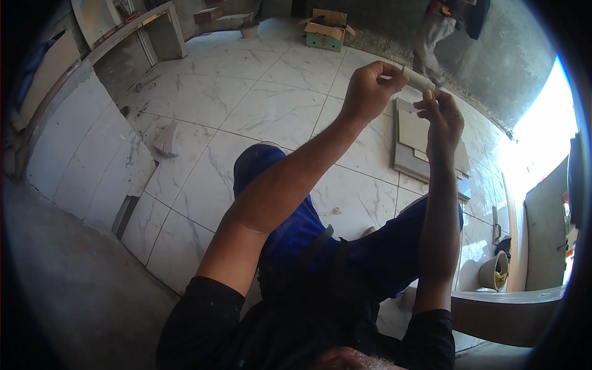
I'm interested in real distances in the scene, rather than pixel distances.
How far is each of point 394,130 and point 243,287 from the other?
3.562ft

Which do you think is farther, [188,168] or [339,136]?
[188,168]

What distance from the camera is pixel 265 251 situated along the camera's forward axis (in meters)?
0.400

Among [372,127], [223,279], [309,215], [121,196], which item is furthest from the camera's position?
[372,127]

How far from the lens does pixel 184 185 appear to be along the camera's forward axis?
32.22 inches

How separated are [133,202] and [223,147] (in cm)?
59.3

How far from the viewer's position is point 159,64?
1476 mm

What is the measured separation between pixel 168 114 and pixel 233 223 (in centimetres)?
121.3

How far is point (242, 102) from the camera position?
1070 millimetres

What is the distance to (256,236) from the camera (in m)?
0.289

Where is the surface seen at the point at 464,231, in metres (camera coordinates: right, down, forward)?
(0.971, 0.283, 0.711)

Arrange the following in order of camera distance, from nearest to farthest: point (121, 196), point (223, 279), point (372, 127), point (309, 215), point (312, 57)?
1. point (223, 279)
2. point (309, 215)
3. point (121, 196)
4. point (372, 127)
5. point (312, 57)

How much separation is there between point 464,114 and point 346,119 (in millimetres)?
1975

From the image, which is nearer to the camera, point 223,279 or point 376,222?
point 223,279

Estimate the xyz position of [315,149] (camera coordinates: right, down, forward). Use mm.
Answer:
(32, -44, 265)

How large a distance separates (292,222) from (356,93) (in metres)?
0.274

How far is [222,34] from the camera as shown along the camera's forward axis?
5.599ft

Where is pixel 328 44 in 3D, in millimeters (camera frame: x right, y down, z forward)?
(322, -1227, 1358)

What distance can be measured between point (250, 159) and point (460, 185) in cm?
114.2

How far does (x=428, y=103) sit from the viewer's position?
22.4 centimetres

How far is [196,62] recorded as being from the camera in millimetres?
1405

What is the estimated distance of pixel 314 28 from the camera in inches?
47.00

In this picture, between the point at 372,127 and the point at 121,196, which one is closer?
the point at 121,196
